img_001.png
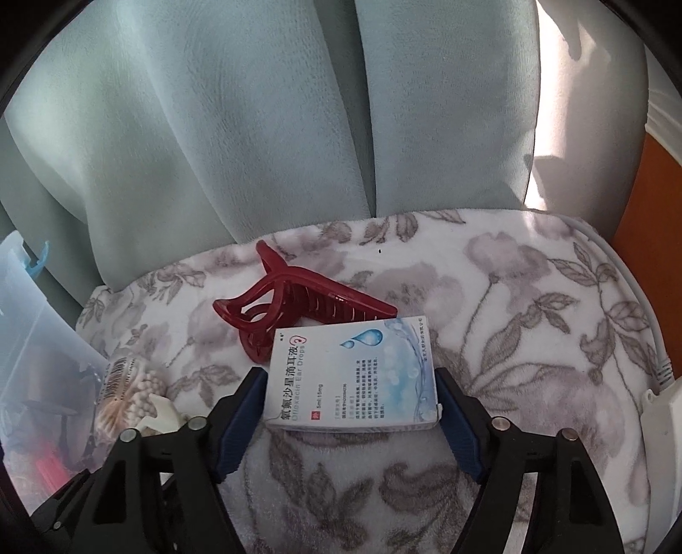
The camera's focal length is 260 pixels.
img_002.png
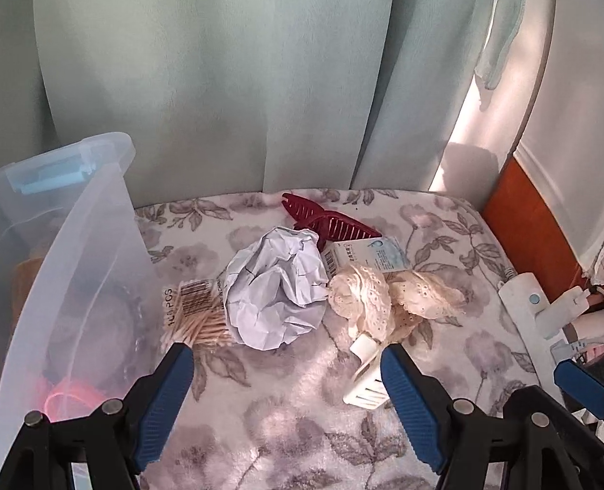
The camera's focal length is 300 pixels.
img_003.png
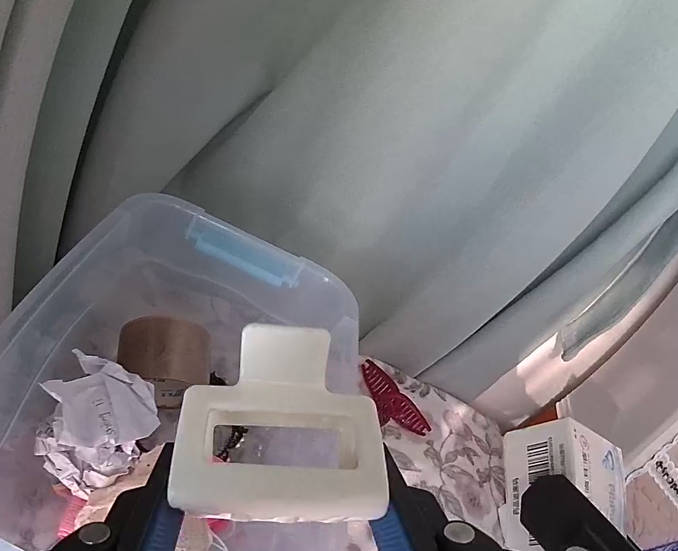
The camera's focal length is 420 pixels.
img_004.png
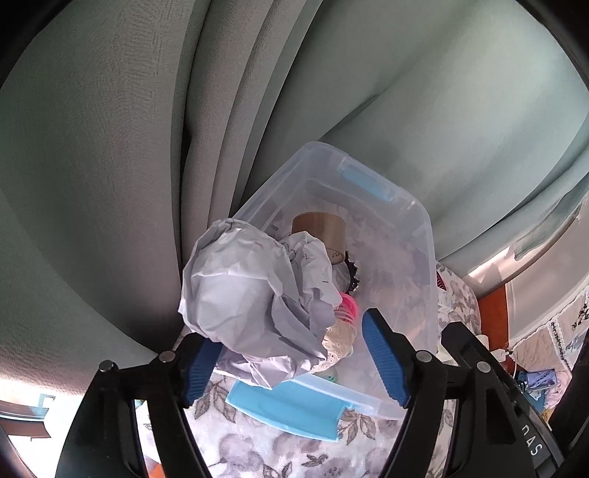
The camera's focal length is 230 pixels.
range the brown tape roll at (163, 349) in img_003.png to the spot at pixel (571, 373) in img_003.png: 56.0 cm.
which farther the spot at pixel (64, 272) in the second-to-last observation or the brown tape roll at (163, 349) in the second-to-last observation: The brown tape roll at (163, 349) in the second-to-last observation.
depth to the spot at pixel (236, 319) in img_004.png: 9.6 cm.
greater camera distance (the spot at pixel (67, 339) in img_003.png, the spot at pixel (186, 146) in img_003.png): The spot at pixel (186, 146) in img_003.png.
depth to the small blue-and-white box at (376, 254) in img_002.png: 29.1 cm.
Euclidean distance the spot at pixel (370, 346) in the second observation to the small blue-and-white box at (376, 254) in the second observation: 9.9 cm.
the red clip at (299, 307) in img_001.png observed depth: 15.4 cm.
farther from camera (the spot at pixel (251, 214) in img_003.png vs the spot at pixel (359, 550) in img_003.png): The spot at pixel (251, 214) in img_003.png.
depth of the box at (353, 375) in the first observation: 10.1 cm.
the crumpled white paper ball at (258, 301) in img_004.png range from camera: 10.0 cm.
